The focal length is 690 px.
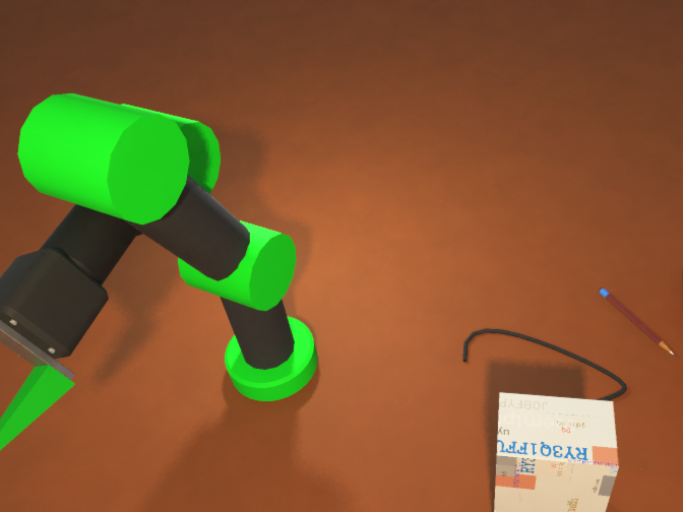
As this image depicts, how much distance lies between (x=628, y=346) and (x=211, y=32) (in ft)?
3.644

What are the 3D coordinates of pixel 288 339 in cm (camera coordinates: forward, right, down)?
(78.4, -6.0, 9.5)

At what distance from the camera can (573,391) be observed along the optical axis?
0.751m

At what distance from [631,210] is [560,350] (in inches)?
10.87

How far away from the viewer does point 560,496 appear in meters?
0.573

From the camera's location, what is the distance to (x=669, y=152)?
3.332 ft

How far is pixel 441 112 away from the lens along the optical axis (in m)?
1.170

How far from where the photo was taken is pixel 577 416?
0.557m

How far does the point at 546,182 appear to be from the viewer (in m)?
1.006

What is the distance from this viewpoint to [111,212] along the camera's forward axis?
49.6 centimetres

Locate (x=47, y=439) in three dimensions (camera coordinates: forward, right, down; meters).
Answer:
(0.808, -0.337, 0.211)

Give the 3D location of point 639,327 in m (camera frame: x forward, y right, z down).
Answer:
(0.793, 0.353, 0.085)

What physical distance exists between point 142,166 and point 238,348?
1.201 ft

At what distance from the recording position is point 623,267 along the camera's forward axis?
0.868 metres

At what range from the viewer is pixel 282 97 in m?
1.272

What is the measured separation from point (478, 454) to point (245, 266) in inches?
12.33
